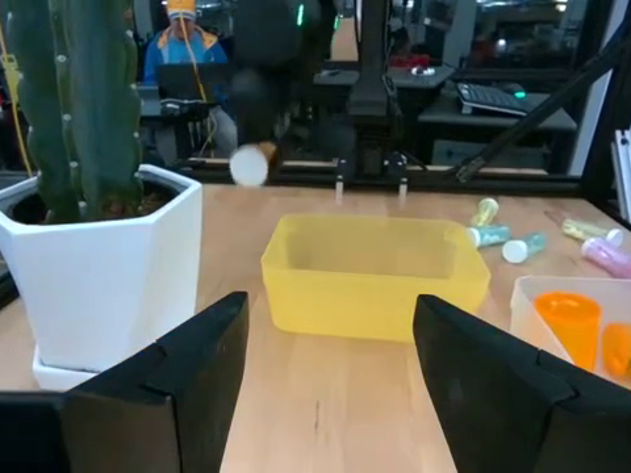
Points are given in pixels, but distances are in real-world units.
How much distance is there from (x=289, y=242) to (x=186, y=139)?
1.815 m

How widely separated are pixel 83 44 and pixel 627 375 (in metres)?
0.420

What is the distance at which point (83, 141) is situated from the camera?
0.249 m

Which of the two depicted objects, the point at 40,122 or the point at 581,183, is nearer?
the point at 40,122

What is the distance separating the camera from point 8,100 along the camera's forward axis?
2.118m

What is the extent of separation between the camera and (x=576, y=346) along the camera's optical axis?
295 mm

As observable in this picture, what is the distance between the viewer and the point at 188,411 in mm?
66

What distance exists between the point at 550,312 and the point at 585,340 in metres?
0.028

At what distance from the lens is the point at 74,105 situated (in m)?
0.235

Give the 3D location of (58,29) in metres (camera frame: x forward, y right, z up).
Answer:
(0.213, -0.134, 0.107)

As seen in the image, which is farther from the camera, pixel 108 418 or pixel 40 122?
pixel 40 122

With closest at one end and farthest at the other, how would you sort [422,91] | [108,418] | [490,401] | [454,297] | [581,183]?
[108,418] < [490,401] < [454,297] < [581,183] < [422,91]

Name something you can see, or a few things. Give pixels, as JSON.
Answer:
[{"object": "white cap", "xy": [249, 163]}]

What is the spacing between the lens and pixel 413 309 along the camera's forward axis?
1.165ft

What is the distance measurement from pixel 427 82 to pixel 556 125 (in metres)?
0.390

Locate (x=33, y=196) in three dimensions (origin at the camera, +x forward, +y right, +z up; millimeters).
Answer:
(294, -203, 29)

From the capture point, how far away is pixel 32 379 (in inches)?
12.31

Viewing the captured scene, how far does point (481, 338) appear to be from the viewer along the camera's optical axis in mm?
79
